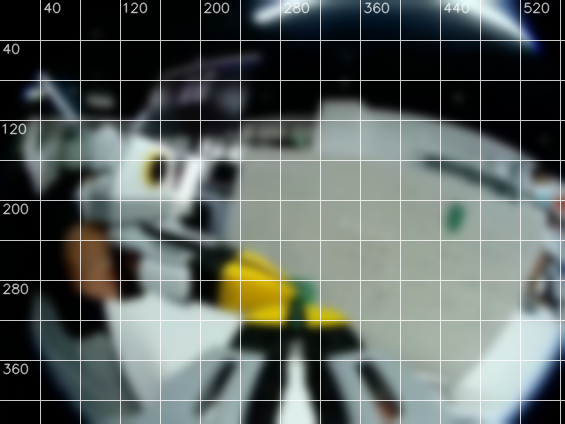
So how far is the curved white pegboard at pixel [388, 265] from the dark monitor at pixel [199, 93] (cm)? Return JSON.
{"value_cm": 82.6}
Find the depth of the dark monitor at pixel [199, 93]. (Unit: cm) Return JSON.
{"value_cm": 55.4}
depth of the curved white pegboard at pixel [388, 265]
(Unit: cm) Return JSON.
{"value_cm": 26.6}
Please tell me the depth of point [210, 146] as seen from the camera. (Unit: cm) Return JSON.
{"value_cm": 538.1}
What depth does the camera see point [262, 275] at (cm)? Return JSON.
{"value_cm": 9.9}
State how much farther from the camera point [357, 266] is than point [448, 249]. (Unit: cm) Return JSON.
{"value_cm": 9.1}
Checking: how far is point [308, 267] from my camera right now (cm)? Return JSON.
{"value_cm": 35.6}
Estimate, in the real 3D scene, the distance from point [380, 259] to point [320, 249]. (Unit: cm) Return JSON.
{"value_cm": 11.4}
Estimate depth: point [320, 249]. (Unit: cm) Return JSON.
{"value_cm": 34.1}
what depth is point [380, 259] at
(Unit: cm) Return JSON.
{"value_cm": 27.4}
